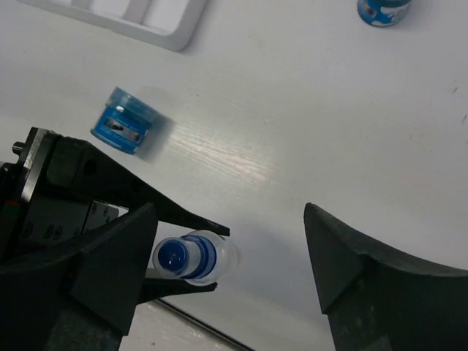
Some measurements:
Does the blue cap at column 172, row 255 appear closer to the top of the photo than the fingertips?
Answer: no
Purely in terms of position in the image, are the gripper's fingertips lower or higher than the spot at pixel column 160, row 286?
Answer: higher
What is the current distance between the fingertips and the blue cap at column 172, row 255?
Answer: 3.6 centimetres
